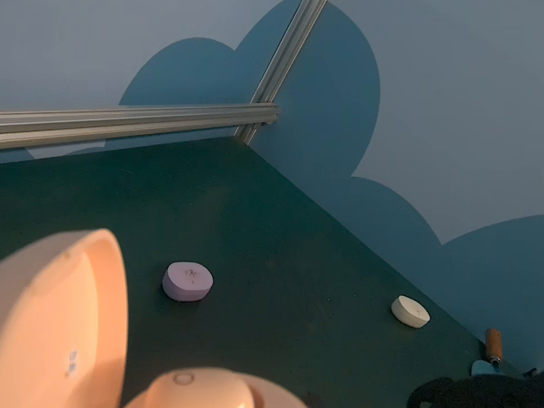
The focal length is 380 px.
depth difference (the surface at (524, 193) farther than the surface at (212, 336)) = 32.5 cm
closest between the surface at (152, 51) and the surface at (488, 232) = The surface at (152, 51)
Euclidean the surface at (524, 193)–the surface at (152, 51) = 66.2 cm
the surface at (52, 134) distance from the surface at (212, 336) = 28.1 cm
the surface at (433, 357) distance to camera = 63.9 cm
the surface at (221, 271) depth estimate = 50.6 cm
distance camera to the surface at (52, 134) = 40.1 cm
